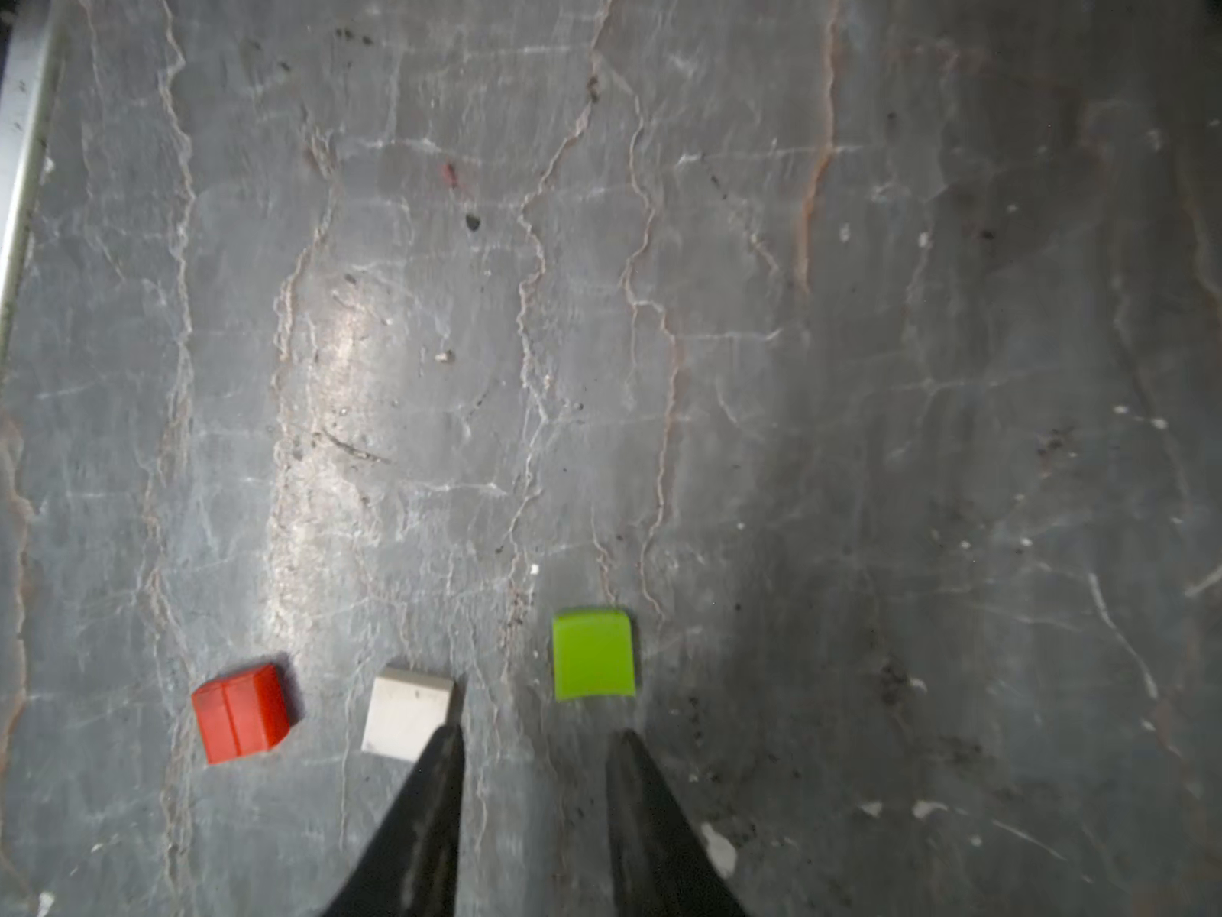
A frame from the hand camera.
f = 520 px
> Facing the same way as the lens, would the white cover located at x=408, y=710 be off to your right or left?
left
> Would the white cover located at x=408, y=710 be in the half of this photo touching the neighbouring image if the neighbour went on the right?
no
